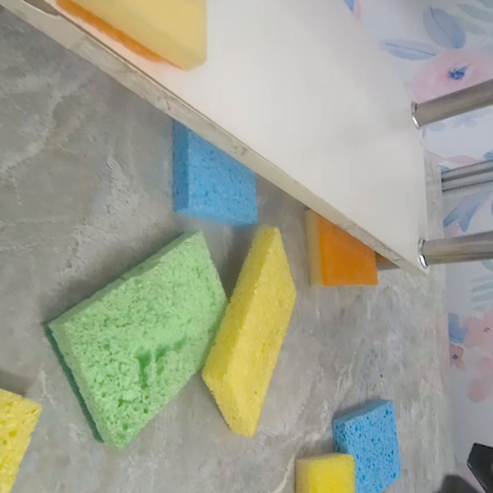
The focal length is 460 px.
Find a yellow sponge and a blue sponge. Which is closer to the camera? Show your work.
Yellow sponge: at (326, 476), depth ≈ 37.9 cm
Blue sponge: at (362, 430), depth ≈ 44.8 cm
Comparison: 37.9 < 44.8
Closer to the camera: yellow sponge
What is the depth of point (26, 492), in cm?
21.6
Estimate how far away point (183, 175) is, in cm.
31.0
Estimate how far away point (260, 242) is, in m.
0.337
